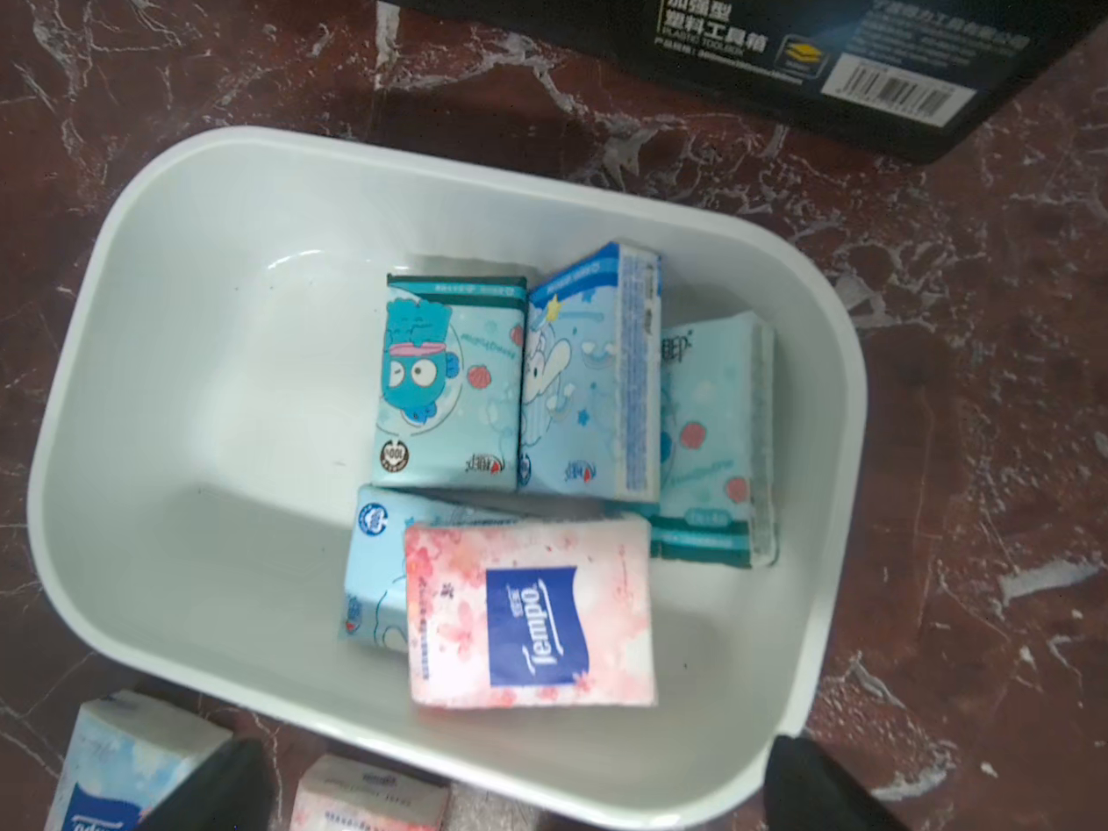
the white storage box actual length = 24.5 cm
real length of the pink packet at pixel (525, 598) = 7.1 cm
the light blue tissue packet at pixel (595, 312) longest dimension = 7.0 cm
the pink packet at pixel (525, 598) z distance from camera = 17.5 cm
